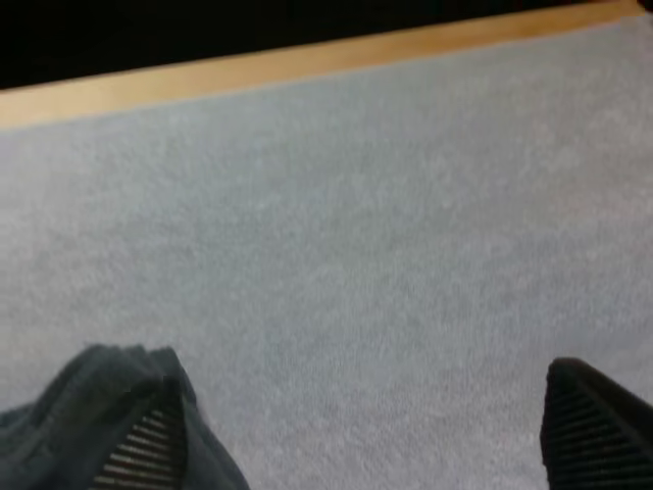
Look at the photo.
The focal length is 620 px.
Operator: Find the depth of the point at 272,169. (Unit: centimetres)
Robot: 60 centimetres, roughly.
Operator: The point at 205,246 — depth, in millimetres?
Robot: I'd estimate 537 millimetres.
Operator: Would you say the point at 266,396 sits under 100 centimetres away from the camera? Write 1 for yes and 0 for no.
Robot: 1
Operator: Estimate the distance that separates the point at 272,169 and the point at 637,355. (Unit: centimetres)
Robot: About 36 centimetres, straight-line.
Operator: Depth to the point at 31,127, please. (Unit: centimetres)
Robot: Roughly 60 centimetres.
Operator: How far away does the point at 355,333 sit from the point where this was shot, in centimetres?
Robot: 50 centimetres, roughly.
